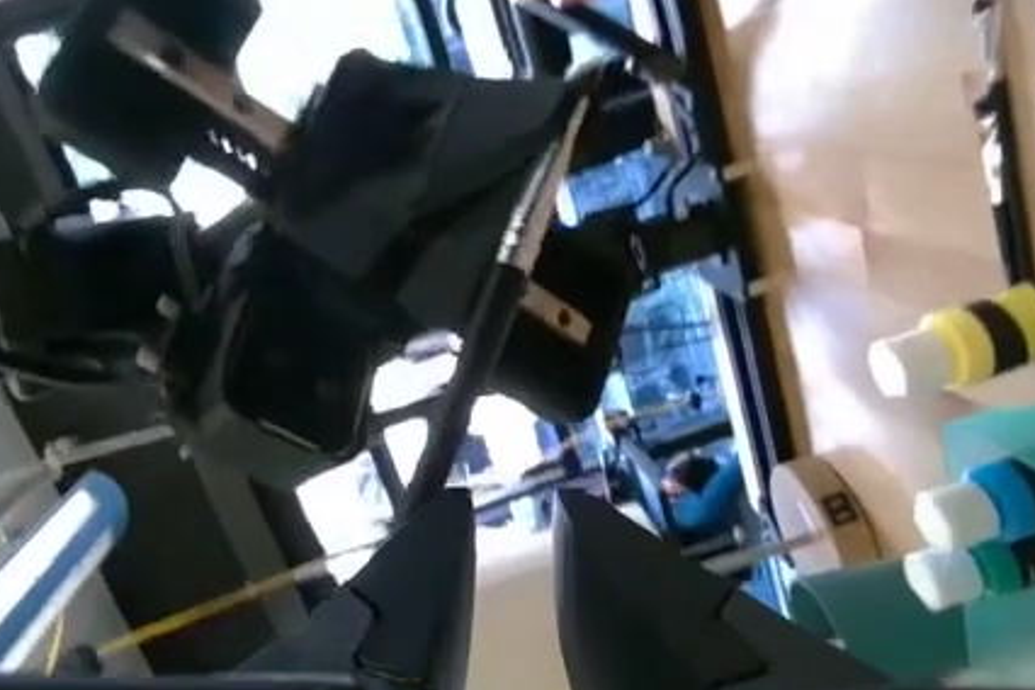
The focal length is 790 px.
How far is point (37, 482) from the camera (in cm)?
350.3
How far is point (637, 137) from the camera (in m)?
1.092
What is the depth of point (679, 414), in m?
2.365
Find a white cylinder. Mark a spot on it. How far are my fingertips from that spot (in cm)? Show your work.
Where the fingertips would meet: pixel (507, 522), depth ≈ 11.0 cm
White cylinder: pixel (953, 511), depth ≈ 33.2 cm
Forward = object depth - fingertip depth = 33.2 - 11.0 = 22.2 cm
Right of the fingertips ≈ 21.1 cm
Down from the fingertips ≈ 3.5 cm
Distance = √(forward² + right² + down²) = √(22.2² + 21.1² + 3.5²) = 30.8 cm
